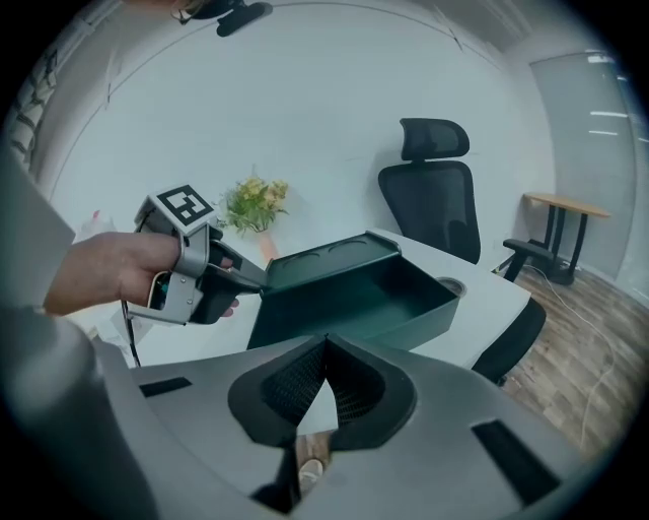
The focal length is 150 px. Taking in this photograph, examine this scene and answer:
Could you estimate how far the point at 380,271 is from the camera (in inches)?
9.80

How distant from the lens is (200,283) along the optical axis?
0.176 meters

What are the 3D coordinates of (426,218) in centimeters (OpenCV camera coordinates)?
(42.1, -16.8, 56.1)

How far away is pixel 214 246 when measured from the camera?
0.554 feet

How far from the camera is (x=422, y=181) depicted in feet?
1.765

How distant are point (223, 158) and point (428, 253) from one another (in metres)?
0.772

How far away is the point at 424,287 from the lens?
18.4 centimetres

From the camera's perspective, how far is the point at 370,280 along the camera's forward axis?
0.254 meters

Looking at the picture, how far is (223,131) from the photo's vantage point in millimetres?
435

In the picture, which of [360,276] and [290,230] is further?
[290,230]

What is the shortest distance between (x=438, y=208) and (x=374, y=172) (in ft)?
1.040

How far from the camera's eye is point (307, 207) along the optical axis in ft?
1.971

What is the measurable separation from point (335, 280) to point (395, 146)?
69.1cm

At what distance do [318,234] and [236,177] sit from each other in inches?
16.04

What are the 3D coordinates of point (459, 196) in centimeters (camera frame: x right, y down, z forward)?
(61.6, -28.7, 54.0)

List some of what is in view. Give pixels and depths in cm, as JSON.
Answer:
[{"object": "black office chair", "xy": [432, 189], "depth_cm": 54.2}, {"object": "drawer", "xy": [405, 294], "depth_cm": 22.4}]

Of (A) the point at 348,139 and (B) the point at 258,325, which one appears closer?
(B) the point at 258,325

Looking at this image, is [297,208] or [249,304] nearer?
[249,304]
